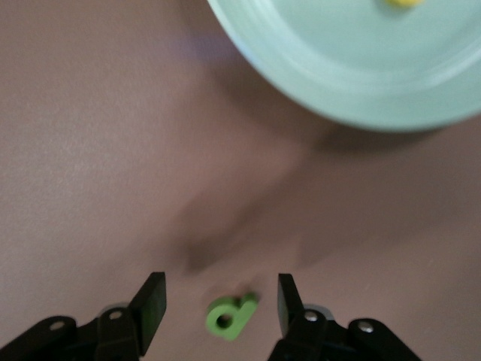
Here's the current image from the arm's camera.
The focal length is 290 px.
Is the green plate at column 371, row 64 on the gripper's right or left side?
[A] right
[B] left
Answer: A
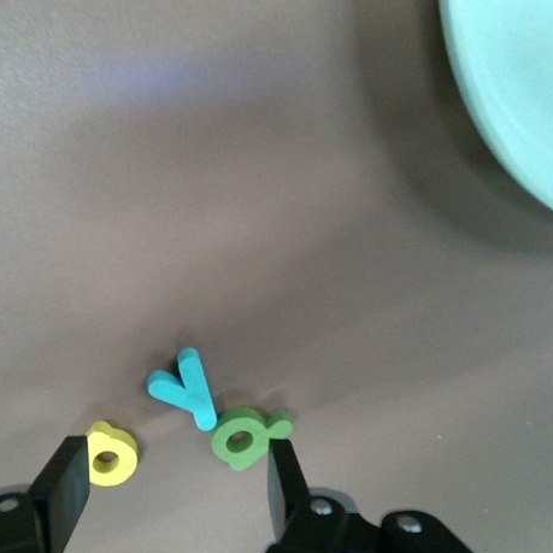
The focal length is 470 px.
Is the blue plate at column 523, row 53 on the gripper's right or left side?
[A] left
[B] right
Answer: B
